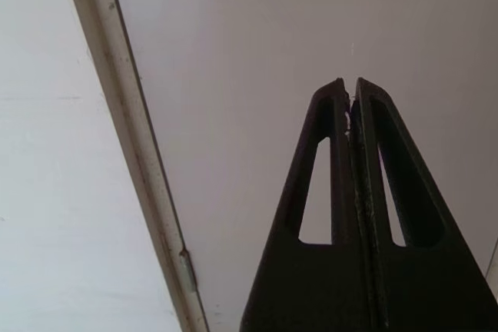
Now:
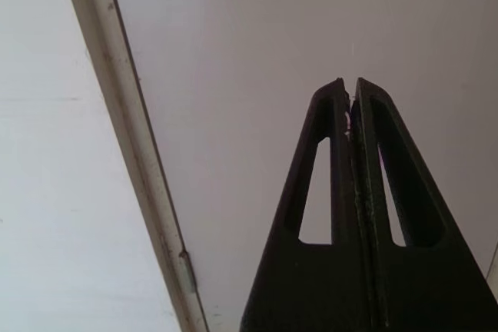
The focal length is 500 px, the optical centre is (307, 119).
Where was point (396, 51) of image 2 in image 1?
[395, 50]
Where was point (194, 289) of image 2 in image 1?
[194, 288]
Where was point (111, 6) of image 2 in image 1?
[112, 5]
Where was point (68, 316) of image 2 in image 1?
[68, 315]
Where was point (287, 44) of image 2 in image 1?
[287, 43]
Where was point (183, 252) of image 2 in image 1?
[183, 251]
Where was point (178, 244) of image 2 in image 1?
[179, 243]
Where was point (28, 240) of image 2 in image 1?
[29, 238]
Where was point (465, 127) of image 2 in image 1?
[464, 126]
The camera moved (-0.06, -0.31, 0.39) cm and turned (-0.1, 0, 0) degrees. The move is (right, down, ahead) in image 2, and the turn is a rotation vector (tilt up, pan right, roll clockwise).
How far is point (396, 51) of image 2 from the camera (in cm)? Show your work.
Same point in image 1: (395, 50)
Lens distortion: small
Corrected for the turn = (395, 50) rotated by (0.1, 0, 0) degrees = (395, 49)
Shift in y = 49 - 51 = -2 px, too small to triangulate
Depth by eye: about 59.7 cm
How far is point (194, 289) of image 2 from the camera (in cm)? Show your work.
Same point in image 1: (194, 288)
Lens distortion: small
Corrected for the turn = (194, 288) rotated by (0.1, 0, 0) degrees = (194, 287)
Shift in y = 287 - 289 = -2 px, too small to triangulate
Depth by eye: about 89.8 cm
